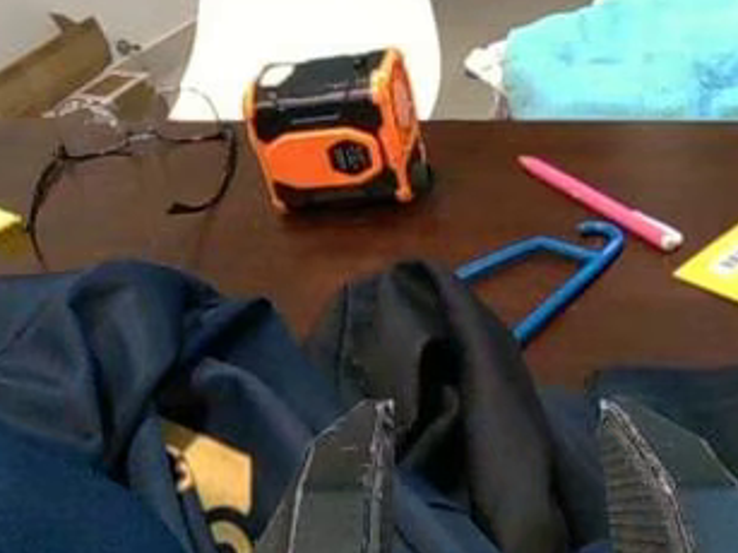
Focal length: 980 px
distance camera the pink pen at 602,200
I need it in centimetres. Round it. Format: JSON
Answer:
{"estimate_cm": 53}
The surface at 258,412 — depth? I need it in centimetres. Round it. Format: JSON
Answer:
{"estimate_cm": 24}
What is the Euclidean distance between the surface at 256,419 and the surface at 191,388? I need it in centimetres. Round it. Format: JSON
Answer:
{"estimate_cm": 2}
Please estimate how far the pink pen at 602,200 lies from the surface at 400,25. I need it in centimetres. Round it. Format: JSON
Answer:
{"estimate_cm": 85}
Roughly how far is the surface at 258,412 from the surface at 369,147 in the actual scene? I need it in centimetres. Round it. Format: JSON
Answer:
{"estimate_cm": 33}
